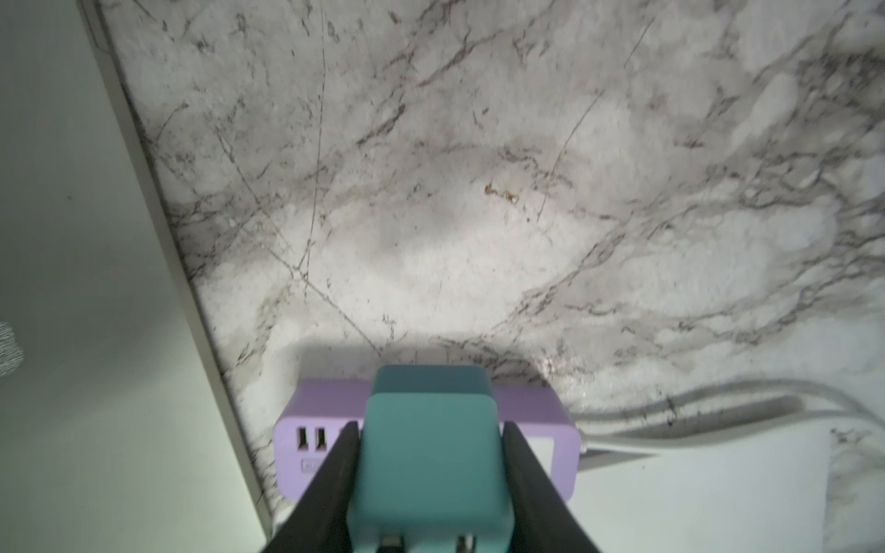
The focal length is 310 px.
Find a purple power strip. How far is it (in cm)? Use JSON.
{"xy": [327, 404], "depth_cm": 16.4}
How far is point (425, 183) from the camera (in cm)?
16.4
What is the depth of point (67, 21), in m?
0.135
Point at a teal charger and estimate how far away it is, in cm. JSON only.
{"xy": [431, 502], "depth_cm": 7.4}
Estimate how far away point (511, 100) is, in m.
0.157
